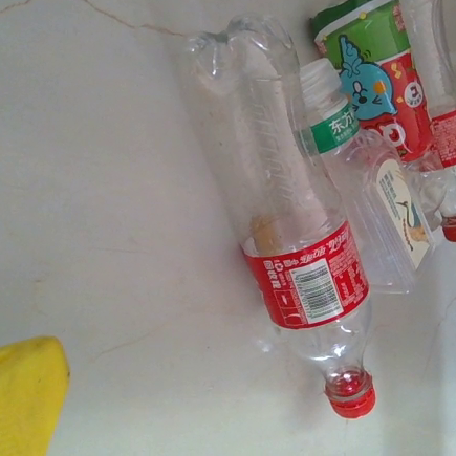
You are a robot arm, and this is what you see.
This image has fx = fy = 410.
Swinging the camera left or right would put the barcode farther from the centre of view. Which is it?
Left
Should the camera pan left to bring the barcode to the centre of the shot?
No
